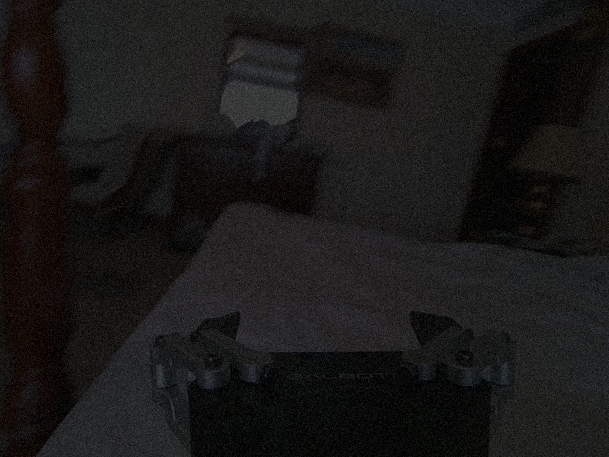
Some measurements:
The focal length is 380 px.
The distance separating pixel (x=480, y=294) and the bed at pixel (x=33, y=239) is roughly 3.4 ft.
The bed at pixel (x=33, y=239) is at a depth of 1.7 ft.
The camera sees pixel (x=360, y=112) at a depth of 11.5 ft.
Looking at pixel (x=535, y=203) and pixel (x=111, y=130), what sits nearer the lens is pixel (x=535, y=203).
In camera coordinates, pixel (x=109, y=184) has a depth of 9.0 ft.
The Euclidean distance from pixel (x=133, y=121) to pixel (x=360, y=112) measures 6.7 ft.
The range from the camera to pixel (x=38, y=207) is 1.7 ft.
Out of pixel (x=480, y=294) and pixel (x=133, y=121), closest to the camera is pixel (x=480, y=294).
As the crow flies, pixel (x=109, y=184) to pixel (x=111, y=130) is 2.8 ft.
